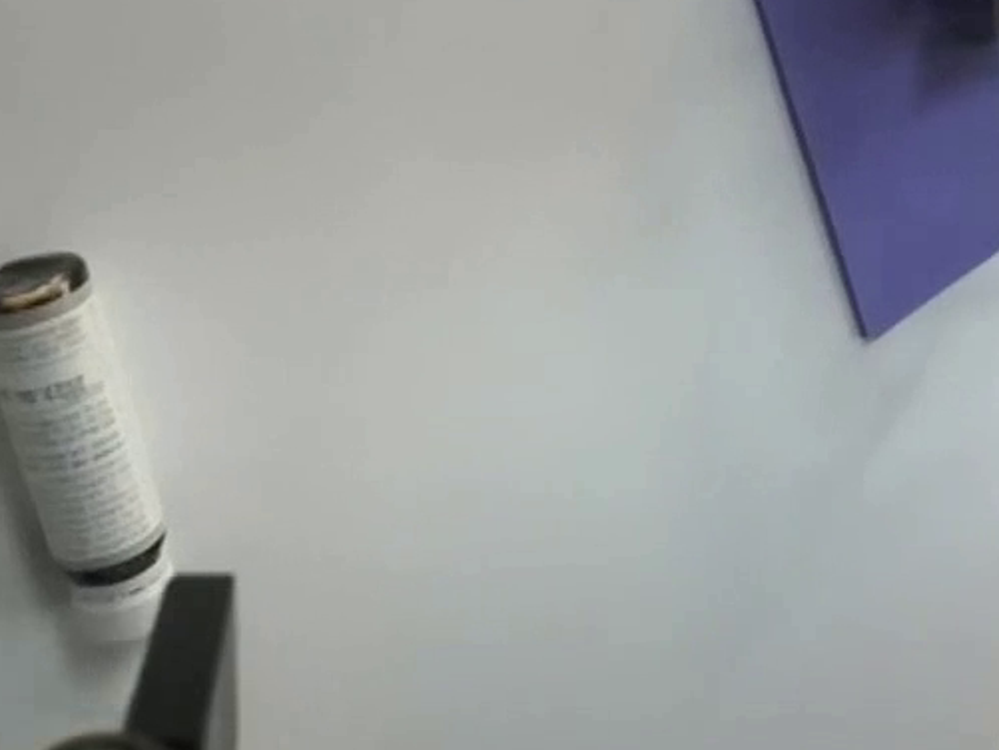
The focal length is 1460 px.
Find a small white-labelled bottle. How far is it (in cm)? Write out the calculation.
Location: (46, 358)
Endpoints: (19, 468), (139, 429)
Size in pixels = sqrt((139 - 19)^2 + (468 - 429)^2) = 126 px
Physical size: about 2.4 cm
Depth = focal length * physical size / size in pixels = 1460 * 2.4 / 126 = 27.8 cm
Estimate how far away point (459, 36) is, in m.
0.310
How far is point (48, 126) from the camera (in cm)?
28.3
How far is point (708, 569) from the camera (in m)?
0.389
